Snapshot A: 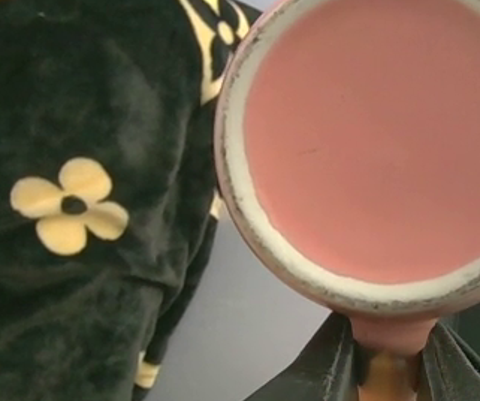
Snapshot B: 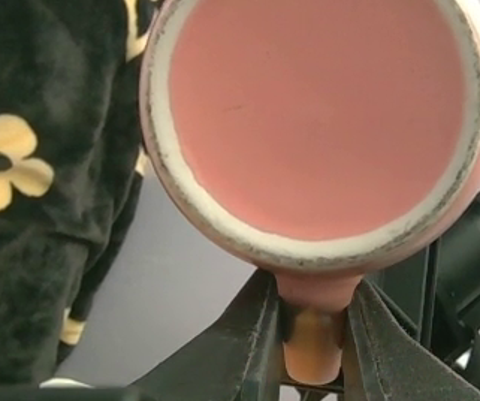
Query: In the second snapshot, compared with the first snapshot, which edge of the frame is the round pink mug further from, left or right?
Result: Right
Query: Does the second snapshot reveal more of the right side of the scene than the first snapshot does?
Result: Yes
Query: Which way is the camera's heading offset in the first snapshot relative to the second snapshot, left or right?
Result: Left
